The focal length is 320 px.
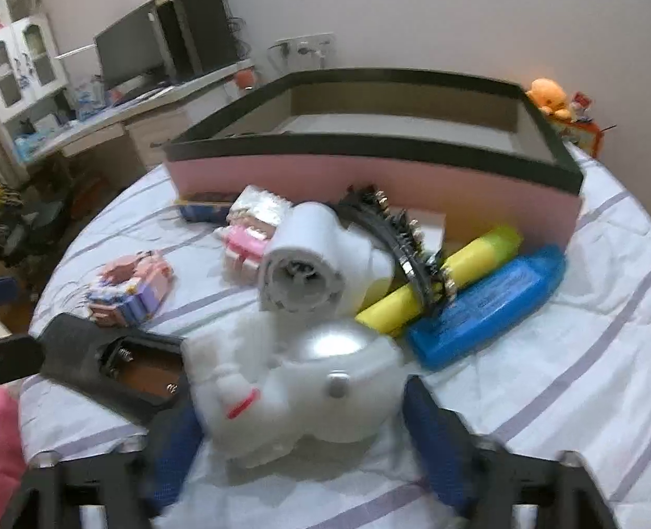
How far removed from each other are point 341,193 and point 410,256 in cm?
7.4

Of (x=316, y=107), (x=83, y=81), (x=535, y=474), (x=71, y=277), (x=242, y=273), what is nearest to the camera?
(x=535, y=474)

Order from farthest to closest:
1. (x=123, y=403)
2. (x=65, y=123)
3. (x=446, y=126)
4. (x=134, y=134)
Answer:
(x=65, y=123) > (x=134, y=134) > (x=446, y=126) > (x=123, y=403)

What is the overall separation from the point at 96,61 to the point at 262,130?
6.562ft

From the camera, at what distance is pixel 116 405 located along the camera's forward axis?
0.117 meters

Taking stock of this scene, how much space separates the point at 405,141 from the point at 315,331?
11.0cm

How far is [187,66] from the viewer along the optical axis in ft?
3.195

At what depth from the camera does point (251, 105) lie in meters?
0.307

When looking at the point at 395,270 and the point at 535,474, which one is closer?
the point at 535,474

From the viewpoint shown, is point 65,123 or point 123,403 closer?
point 123,403

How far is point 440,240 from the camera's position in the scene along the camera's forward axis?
0.151 metres

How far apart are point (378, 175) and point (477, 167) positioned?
2.15 inches

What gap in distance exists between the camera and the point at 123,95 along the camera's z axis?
4.585ft

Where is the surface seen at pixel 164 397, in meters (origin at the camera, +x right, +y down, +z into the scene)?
(-0.065, 0.053, 0.111)

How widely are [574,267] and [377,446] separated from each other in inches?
6.02

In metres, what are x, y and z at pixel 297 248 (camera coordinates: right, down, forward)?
(-0.010, -0.006, 0.115)

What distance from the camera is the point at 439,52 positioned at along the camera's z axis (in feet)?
3.288

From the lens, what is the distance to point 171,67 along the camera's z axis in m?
0.970

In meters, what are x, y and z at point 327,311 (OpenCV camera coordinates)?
(0.001, 0.020, 0.135)

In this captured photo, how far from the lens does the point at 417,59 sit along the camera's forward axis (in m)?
1.051

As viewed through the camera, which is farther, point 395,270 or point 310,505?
point 395,270

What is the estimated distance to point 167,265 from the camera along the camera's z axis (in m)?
0.180

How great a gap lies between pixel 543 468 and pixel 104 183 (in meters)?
2.666
